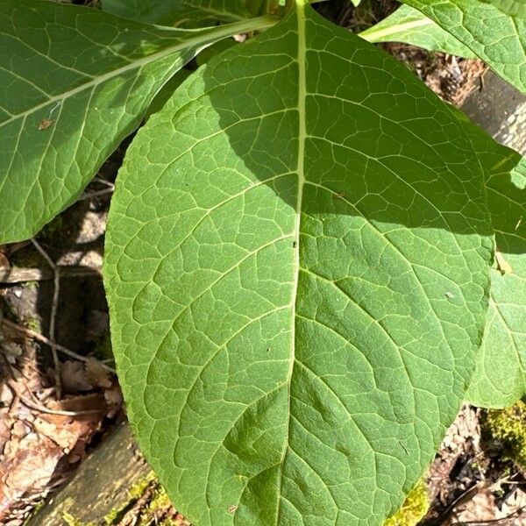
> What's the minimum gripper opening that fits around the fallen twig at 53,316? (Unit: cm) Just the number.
0.3
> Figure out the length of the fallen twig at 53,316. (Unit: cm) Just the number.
7.9
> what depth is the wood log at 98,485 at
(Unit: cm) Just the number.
45.3
